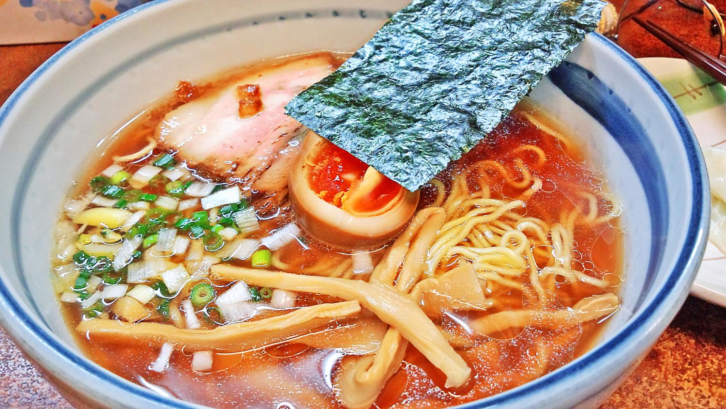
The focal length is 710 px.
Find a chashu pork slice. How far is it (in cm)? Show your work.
Position in the image: (236, 134)
Opposite edges: (178, 158), (336, 65)
Apparent size = √((336 − 178)² + (158 − 65)²) = 183 px
Actual size ≈ 6.6 cm
Distance = focal length × actual size / apparent size = 710 × 6.6 / 183 = 25.6 cm
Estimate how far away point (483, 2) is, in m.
0.251
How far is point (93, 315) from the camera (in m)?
0.202
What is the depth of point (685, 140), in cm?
19.1
